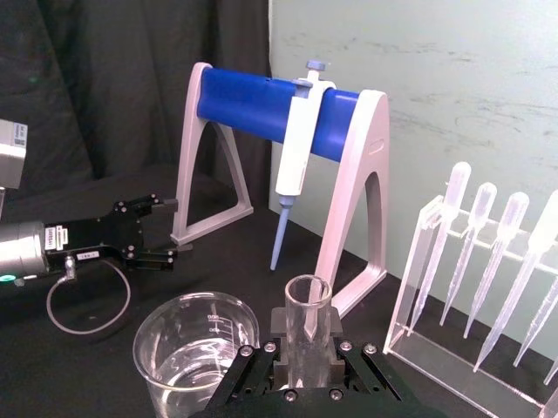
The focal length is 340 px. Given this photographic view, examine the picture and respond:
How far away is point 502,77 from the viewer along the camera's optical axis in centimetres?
58.1

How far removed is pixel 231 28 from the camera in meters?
0.829

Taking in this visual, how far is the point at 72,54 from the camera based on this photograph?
680 mm

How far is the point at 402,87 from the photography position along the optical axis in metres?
0.712

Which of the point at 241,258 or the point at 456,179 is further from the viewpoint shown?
the point at 241,258

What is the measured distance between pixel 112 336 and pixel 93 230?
132 millimetres

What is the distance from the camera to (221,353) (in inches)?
13.07

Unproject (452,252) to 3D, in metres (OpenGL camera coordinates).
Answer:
(0.390, -0.097, -0.766)

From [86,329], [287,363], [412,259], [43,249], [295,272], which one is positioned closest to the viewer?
[287,363]

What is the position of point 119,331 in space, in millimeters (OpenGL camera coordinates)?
(-194, -149, -417)

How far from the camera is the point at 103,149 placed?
0.796 meters

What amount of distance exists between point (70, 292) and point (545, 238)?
541 mm

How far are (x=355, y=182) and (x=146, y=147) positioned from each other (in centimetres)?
66.9

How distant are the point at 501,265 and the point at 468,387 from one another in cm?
44.4

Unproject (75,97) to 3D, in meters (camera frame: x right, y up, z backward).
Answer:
(-0.425, 0.235, -0.713)

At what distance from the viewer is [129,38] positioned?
0.724 meters

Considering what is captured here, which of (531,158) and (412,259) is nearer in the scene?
(412,259)

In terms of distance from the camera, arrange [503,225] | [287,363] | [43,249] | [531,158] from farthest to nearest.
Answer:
[531,158] → [43,249] → [503,225] → [287,363]

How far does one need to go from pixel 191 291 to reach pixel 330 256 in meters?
0.221

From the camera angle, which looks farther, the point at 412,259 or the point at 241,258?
the point at 241,258

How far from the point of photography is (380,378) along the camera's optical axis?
12.4 cm

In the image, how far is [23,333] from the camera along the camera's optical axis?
1.342ft

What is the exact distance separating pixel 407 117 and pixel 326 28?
0.285m
